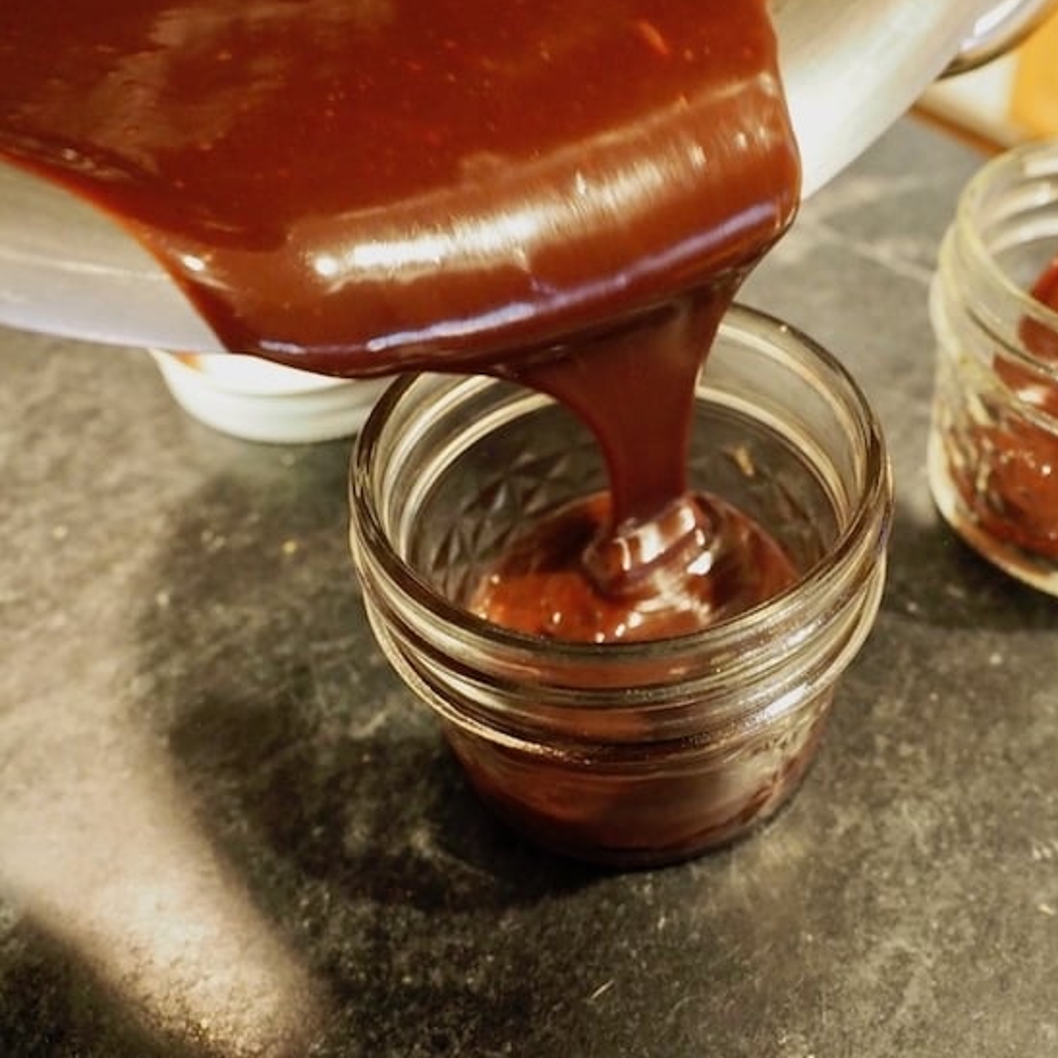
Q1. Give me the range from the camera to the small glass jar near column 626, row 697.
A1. Looks like 0.270m.

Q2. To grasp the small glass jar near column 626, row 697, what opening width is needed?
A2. 0.070m wide.

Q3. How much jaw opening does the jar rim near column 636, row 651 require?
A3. Around 0.069m, I'd say.

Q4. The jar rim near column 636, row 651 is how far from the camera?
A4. Around 0.267m.

